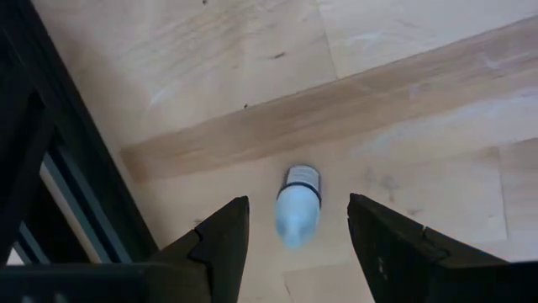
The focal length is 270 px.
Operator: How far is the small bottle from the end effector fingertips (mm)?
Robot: 2mm
